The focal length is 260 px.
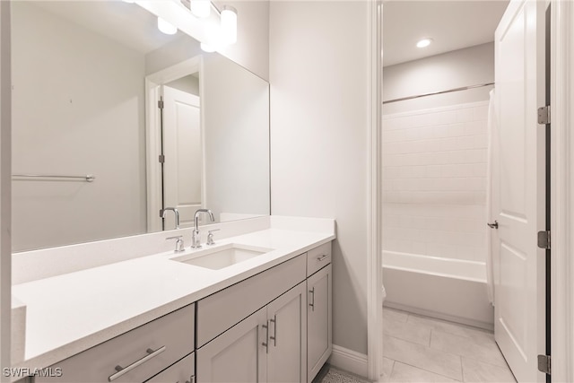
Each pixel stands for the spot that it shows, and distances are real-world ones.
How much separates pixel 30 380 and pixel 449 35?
3450mm

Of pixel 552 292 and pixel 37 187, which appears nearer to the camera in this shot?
pixel 37 187

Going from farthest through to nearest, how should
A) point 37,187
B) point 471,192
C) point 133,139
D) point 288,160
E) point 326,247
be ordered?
point 471,192 → point 288,160 → point 326,247 → point 133,139 → point 37,187

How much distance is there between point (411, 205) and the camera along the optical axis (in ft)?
9.95

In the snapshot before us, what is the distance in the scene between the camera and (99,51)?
105 centimetres

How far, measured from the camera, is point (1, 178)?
0.30m

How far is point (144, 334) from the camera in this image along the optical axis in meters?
0.65

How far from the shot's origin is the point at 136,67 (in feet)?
3.85

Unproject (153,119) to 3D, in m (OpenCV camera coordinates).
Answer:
(-0.65, -0.35, 1.25)

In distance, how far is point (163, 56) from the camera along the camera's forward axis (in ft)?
4.22

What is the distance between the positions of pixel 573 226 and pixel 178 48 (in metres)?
2.08

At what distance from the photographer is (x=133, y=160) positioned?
1.17m

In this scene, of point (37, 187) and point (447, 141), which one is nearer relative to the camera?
point (37, 187)

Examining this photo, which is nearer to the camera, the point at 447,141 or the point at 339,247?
the point at 339,247

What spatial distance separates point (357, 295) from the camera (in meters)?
1.63

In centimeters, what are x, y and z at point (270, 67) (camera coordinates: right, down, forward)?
(-13, -98, 203)

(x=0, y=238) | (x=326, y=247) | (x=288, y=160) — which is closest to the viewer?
(x=0, y=238)

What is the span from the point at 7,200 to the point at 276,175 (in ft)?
5.57

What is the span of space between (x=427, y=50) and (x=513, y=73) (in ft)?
4.66

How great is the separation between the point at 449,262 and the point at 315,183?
2.00m

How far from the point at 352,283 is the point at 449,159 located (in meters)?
2.02

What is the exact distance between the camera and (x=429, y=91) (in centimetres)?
290

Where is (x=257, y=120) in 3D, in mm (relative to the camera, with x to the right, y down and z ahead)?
(-222, -541, 1961)
